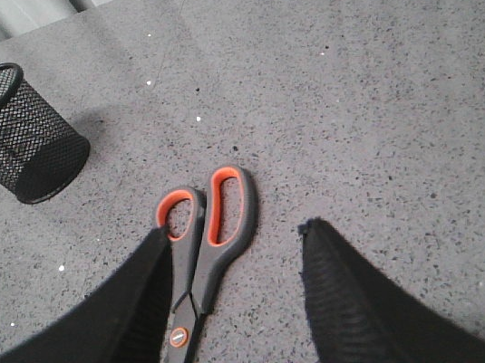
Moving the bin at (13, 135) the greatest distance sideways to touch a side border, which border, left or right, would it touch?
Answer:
right
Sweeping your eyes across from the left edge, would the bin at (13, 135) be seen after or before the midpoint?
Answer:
before
